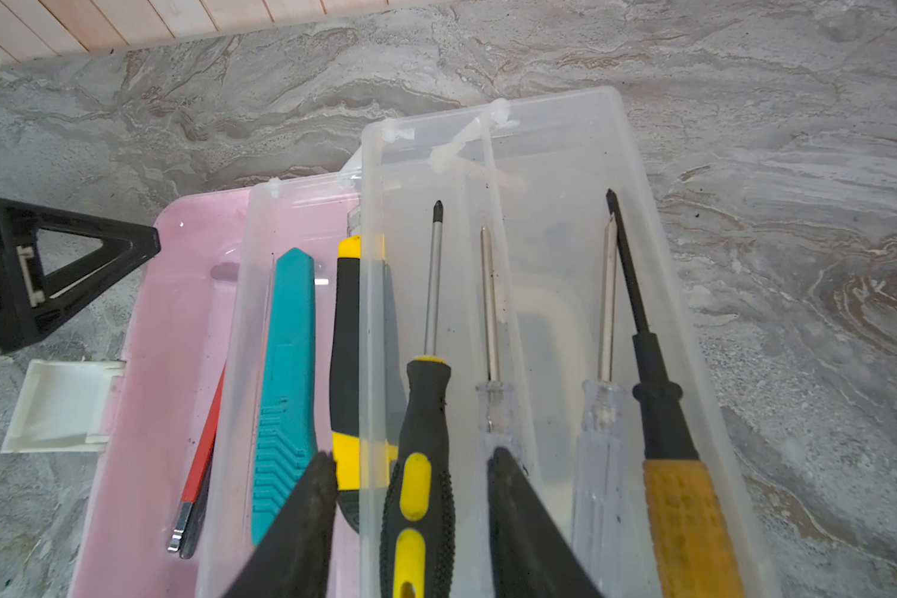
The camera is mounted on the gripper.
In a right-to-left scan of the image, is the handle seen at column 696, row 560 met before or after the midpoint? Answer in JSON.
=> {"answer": "before"}
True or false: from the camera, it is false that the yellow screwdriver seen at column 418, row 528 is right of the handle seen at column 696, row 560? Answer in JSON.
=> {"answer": "true"}
